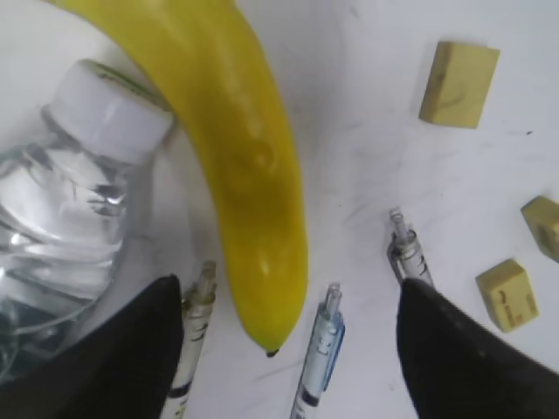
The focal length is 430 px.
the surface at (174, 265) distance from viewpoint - 18.5 centimeters
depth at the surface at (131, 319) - 9.2 centimeters
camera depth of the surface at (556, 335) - 25.0 centimeters
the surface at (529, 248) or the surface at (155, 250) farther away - the surface at (529, 248)
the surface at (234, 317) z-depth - 20.1 centimeters
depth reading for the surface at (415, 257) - 20.7 centimeters
